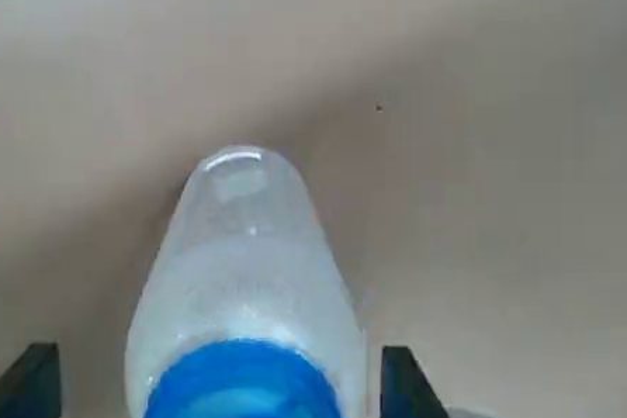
From this vantage point, how far off is the bottle? 6.1 inches.
